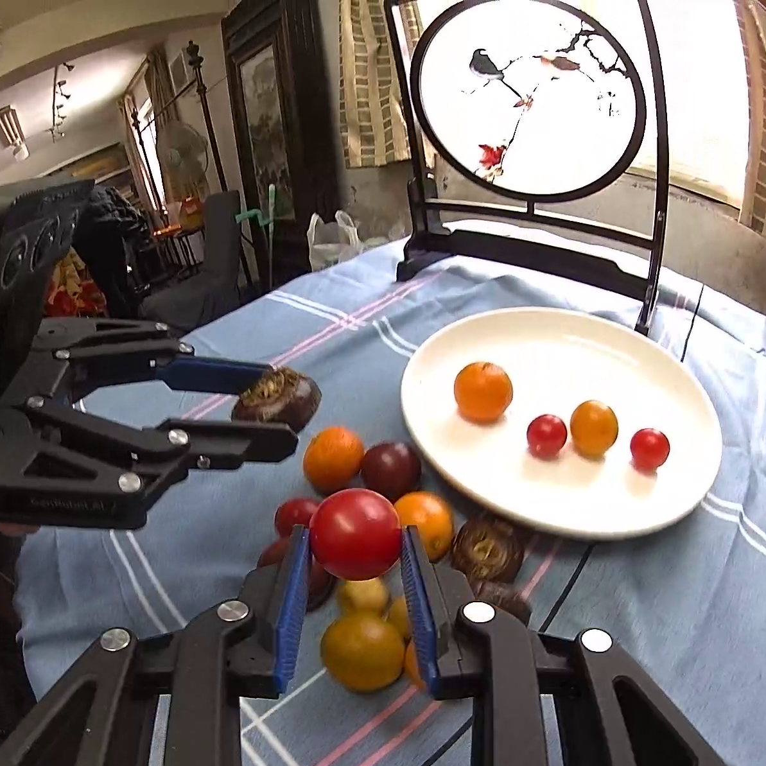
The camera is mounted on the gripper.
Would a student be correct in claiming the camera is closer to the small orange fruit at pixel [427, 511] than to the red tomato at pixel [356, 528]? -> no
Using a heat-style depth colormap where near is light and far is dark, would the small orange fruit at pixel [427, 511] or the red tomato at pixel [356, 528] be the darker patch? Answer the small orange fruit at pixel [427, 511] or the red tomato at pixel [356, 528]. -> the small orange fruit
